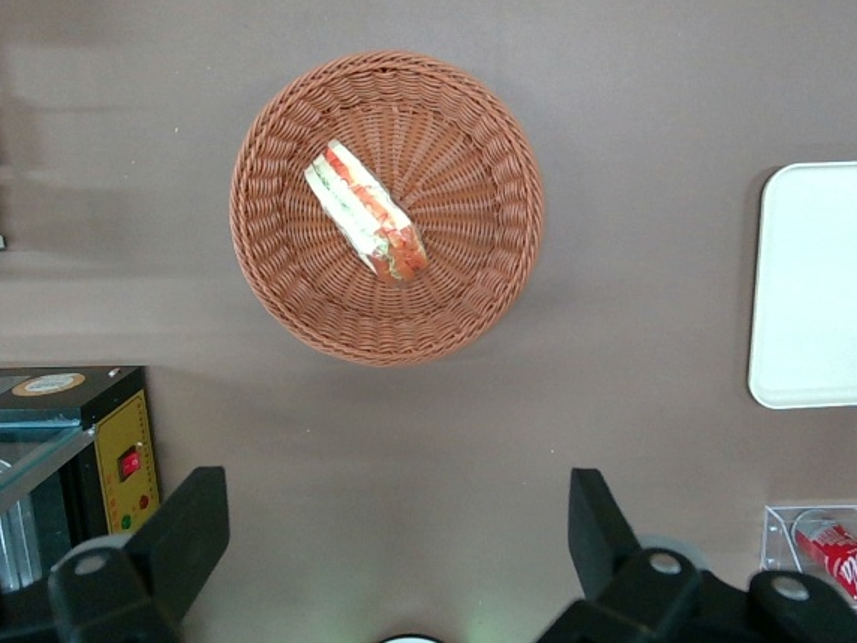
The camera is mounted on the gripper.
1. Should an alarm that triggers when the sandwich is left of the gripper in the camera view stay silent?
no
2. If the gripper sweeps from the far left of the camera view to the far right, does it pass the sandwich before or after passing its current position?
before
